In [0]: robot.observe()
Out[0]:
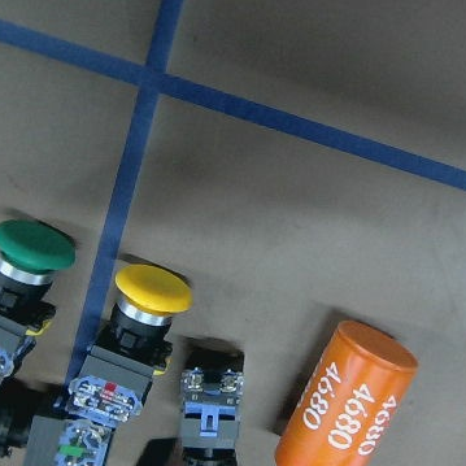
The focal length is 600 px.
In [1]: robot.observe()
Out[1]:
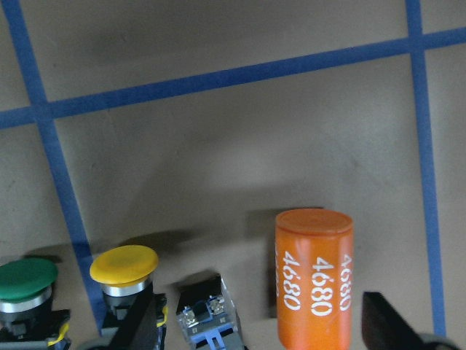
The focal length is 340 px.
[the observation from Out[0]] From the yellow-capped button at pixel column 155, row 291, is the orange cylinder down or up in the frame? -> Down.
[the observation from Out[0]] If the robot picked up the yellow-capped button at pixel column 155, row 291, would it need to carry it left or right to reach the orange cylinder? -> Right.
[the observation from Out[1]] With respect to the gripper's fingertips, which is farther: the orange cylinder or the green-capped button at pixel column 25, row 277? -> The green-capped button.
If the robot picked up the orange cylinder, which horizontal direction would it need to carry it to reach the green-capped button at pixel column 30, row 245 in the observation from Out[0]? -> Left.
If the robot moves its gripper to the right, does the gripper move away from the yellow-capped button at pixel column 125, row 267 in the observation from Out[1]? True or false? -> True.
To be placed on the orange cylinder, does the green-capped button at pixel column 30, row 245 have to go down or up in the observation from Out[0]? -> Down.
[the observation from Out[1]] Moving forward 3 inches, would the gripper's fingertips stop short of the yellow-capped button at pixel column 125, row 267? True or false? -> False.
